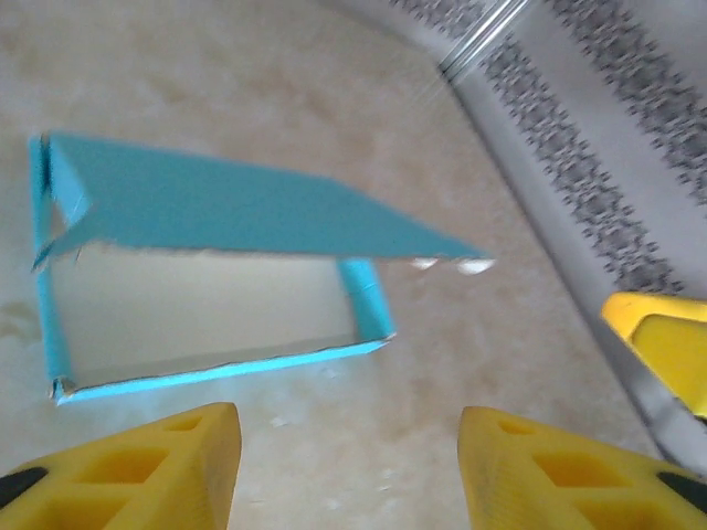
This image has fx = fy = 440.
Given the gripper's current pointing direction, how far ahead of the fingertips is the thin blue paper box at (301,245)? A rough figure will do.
8cm along the approach axis.
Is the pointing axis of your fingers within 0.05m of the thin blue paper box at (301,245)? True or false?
True.
